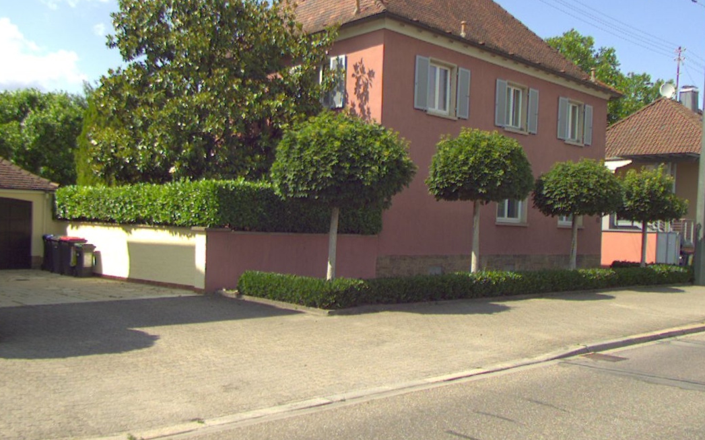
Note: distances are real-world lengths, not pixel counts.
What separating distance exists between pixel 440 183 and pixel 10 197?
1262 centimetres

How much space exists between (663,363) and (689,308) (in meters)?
7.05

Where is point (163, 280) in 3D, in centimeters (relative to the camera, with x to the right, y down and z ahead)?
(-446, 137, 1540)

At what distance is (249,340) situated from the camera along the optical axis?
345 inches

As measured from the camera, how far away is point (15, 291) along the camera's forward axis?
1363 centimetres

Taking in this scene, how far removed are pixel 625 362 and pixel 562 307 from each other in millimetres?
5241

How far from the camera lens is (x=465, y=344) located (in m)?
9.59

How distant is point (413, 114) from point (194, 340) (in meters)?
11.3

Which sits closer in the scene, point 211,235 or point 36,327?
point 36,327

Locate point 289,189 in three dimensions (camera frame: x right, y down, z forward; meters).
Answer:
(-1.18, -0.55, 12.29)

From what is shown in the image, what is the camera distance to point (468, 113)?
20.0 meters

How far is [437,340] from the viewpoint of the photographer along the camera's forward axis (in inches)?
379

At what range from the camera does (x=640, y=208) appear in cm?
2274

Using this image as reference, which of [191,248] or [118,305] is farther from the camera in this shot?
[191,248]

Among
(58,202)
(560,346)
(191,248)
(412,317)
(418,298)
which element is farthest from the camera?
(58,202)

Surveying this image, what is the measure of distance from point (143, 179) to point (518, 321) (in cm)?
1193

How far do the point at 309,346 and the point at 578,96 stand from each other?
1902 centimetres

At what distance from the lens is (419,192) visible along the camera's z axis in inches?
732

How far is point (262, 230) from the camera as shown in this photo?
49.7 ft

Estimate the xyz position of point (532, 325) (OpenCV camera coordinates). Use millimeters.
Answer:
(2898, 1667, 11137)

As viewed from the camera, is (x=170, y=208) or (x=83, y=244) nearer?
(x=170, y=208)

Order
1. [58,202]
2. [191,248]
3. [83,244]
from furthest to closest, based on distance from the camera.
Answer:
[58,202] → [83,244] → [191,248]

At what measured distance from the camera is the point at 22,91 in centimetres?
2872
